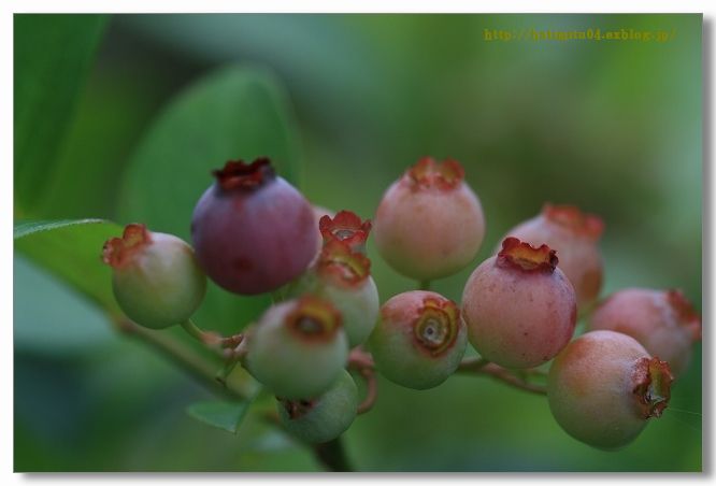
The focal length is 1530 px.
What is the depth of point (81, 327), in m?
0.244
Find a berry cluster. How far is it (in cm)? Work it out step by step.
Location: (412, 322)
Endpoints: (106, 253), (687, 347)
Size in the image = √((687 - 106)² + (347 - 253)²) = 589 px
Real size ≈ 6.1 cm
Distance = focal length × real size / size in the image = 1530 × 6.1 / 589 = 15.8 cm
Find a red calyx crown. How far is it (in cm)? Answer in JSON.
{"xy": [244, 174], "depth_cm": 15.1}
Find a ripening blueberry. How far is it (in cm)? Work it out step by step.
Location: (253, 229)
Endpoints: (233, 161), (271, 290)
Size in the image = √((271 - 233)² + (290 - 161)²) = 134 px
Real size ≈ 1.3 cm
Distance = focal length × real size / size in the image = 1530 × 1.3 / 134 = 14.8 cm
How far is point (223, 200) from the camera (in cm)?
15.0
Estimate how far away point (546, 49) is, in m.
0.277
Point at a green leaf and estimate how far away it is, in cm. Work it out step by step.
Location: (204, 149)
Endpoints: (198, 322), (232, 66)
Size in the image = √((232 - 198)² + (322 - 66)²) = 258 px
Real size ≈ 3.6 cm
Distance = focal length × real size / size in the image = 1530 × 3.6 / 258 = 21.3 cm
